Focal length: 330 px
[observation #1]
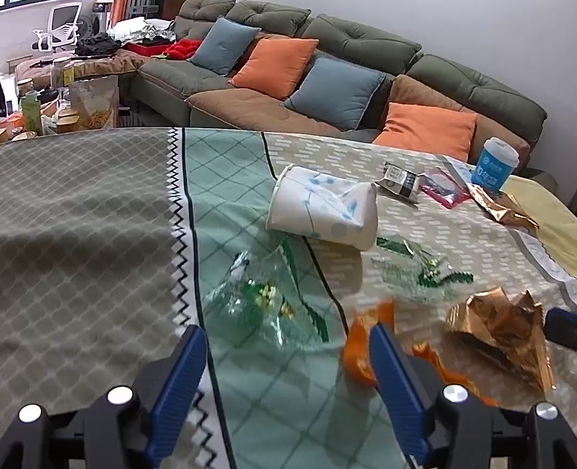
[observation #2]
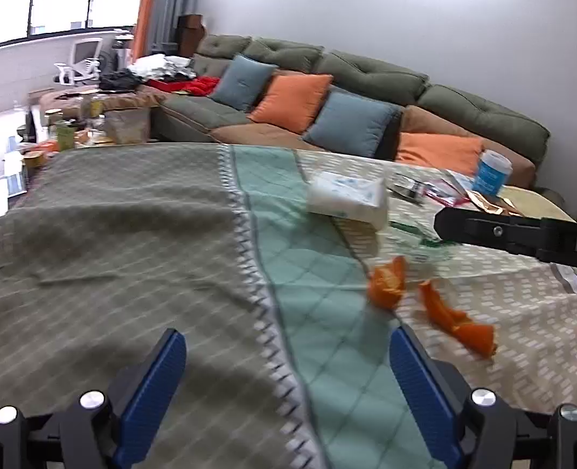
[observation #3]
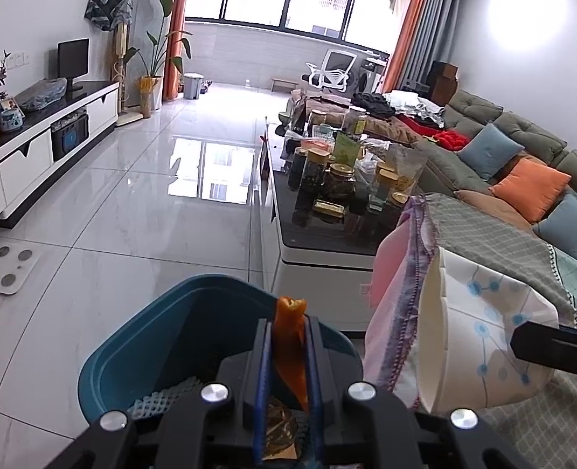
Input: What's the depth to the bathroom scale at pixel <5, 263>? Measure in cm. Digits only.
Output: 100.6
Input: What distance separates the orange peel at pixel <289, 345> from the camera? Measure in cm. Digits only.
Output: 11.4
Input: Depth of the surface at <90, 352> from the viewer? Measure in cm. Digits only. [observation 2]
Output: 13.6
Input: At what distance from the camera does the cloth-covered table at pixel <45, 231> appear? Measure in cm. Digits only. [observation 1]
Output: 16.2
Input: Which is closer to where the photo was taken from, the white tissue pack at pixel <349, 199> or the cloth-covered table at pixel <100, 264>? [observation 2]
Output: cloth-covered table
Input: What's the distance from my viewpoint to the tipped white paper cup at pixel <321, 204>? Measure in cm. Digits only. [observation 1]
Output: 22.0
